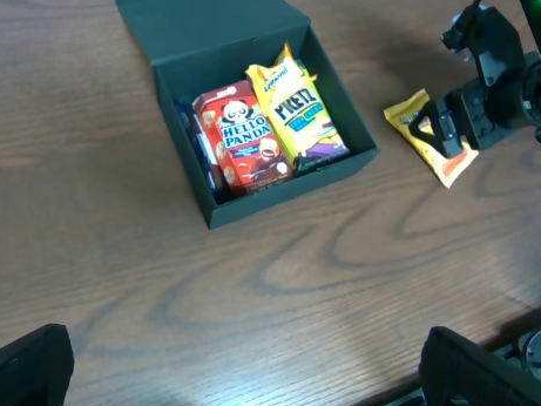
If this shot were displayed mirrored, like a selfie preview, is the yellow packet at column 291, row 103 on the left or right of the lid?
left
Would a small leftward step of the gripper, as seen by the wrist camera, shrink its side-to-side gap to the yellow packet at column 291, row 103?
no
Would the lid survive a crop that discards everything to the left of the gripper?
no
